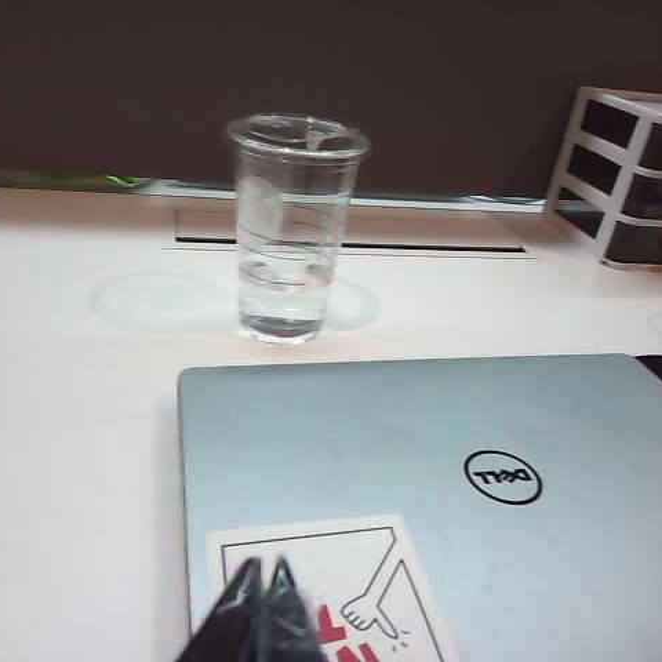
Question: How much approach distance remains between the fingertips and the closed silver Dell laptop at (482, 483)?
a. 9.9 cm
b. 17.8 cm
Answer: b

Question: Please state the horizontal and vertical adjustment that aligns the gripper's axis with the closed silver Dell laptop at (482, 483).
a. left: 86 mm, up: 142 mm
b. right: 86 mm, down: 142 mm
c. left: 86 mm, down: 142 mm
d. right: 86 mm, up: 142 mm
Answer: b

